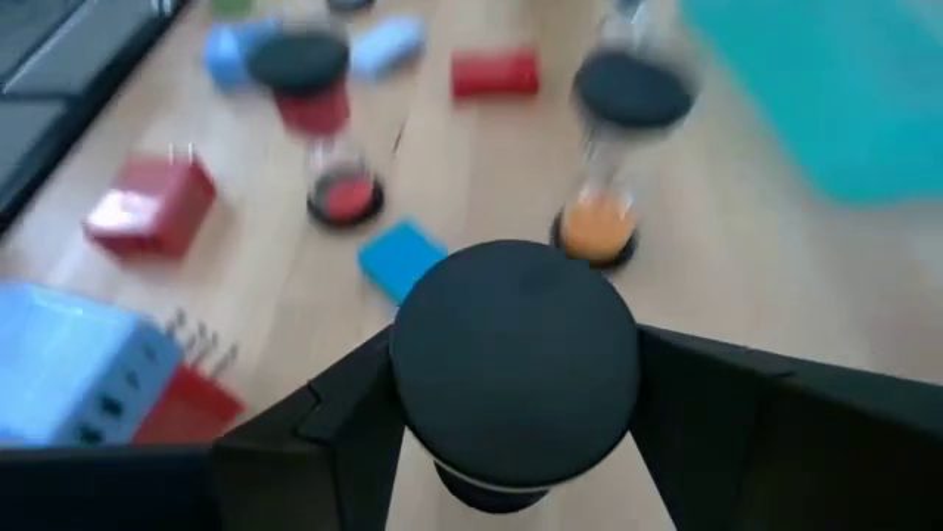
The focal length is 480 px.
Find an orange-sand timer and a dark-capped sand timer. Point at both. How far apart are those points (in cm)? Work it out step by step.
Orange-sand timer: pixel (604, 221), depth ≈ 23.9 cm
Dark-capped sand timer: pixel (514, 362), depth ≈ 8.6 cm
Offset in the image plane ≈ 7.0 cm
Depth offset = 23.9 - 8.6 = 15.3 cm
Distance = √(offset in the image plane² + depth offset²) = √(7.0² + 15.3²) = 16.8 cm
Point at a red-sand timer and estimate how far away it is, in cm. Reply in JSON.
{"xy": [346, 186], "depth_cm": 27.9}
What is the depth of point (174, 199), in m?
0.264
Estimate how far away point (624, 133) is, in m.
0.177
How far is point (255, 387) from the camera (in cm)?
22.5
